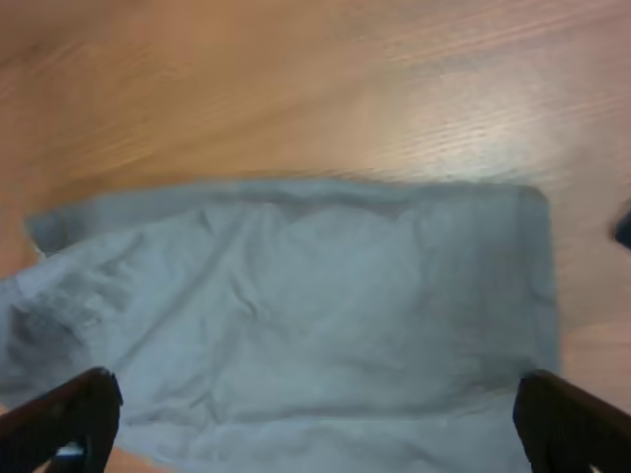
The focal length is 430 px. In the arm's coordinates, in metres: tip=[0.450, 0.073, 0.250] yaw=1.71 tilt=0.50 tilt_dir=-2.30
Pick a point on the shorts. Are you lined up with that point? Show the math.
Shorts: at (295, 317)
Where the gripper would land: (427, 264)
Gap right in the picture ≈ -0.109 m
Gap up in the picture ≈ -0.048 m
Picture right, in the arm's axes = (cos(yaw), sin(yaw)) = (cos(1.71), sin(1.71)) = (-0.139, 0.990)
Picture up, in the arm's axes = (-sin(yaw), cos(yaw)) = (-0.990, -0.139)
Move = gap right · picture right + gap up · picture up = -0.109 · (-0.139, 0.990) + (-0.048) · (-0.990, -0.139) = (0.063, -0.101) m
Target = tip + move = (0.450, 0.073) + (0.063, -0.101) = (0.513, -0.028) m
Distance to move = √(0.063² + (-0.101)²) = 0.119 m
Lined up (within 0.02 m)? 0.119 ≥ 0.02, so no
